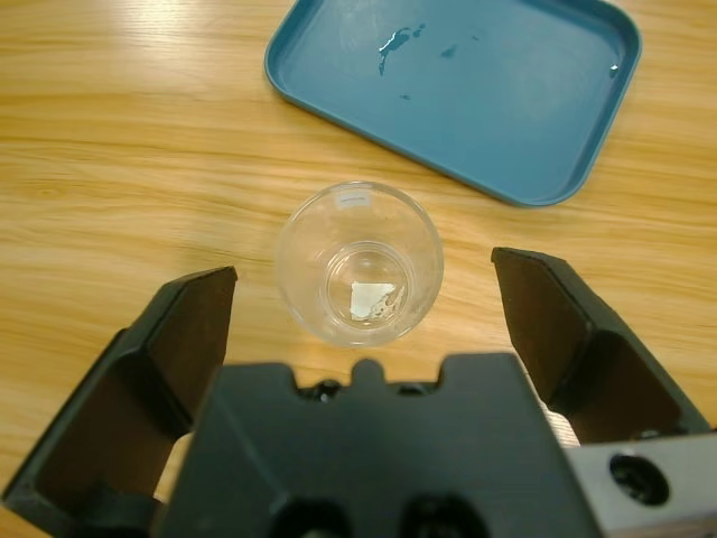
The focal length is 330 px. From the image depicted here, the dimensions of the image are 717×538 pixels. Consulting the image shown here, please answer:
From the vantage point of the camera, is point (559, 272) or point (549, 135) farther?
point (549, 135)

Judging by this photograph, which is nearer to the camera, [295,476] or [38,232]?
[295,476]

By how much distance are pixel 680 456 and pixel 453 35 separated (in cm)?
28.9

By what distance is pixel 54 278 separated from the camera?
0.239 metres

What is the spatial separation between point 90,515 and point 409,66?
0.285 m

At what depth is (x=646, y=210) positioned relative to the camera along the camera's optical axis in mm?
218

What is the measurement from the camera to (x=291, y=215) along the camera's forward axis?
0.232 m

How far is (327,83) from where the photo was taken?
0.798 ft

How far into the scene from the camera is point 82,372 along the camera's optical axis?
0.228m

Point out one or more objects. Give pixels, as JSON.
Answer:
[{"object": "clear drinking glass", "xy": [359, 263]}]

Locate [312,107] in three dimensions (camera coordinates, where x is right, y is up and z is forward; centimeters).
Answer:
(-3.8, 12.9, 23.4)

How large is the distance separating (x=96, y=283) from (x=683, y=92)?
0.441 meters

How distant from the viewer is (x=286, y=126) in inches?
9.56

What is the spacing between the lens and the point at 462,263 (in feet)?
0.724

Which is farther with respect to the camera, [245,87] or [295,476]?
[245,87]

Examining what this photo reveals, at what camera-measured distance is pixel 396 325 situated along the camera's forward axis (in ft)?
0.713

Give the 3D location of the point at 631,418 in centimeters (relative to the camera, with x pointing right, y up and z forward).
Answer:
(5.4, -2.6, 6.7)

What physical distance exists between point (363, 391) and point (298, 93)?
0.254m
